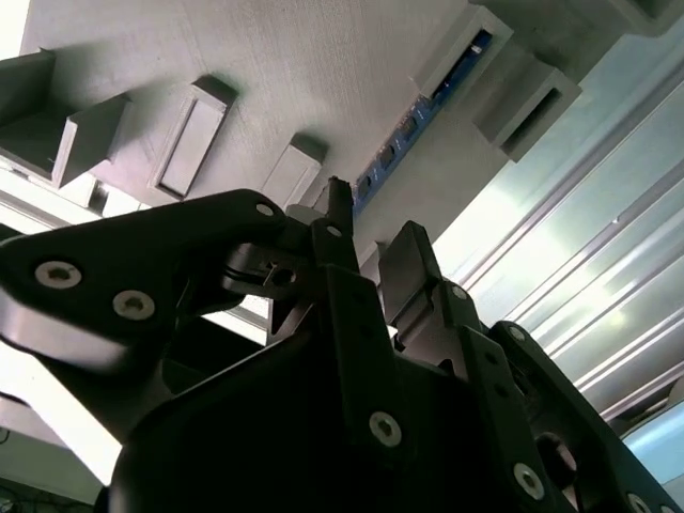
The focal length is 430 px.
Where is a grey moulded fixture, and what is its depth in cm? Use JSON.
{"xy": [207, 104], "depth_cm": 17.7}
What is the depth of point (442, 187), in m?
0.206
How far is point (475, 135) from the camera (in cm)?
19.1
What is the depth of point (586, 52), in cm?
17.1
